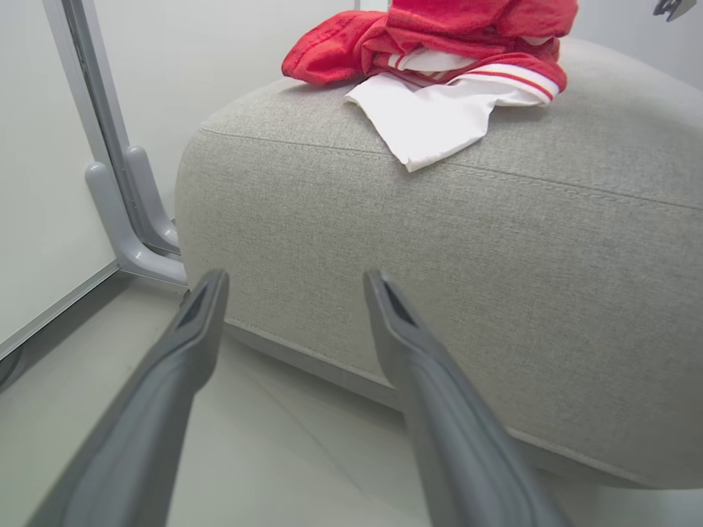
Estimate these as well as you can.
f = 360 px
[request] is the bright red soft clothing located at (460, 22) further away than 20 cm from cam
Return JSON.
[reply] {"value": true}
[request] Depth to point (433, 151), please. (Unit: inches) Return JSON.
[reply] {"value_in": 10.2}
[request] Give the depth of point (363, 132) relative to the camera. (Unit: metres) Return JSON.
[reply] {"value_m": 0.290}
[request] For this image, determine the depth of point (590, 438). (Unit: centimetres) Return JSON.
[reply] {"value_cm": 30.1}
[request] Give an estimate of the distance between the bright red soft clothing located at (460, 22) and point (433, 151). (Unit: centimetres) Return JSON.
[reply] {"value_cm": 11.2}
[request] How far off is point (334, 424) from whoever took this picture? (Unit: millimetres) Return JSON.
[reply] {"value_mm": 463}
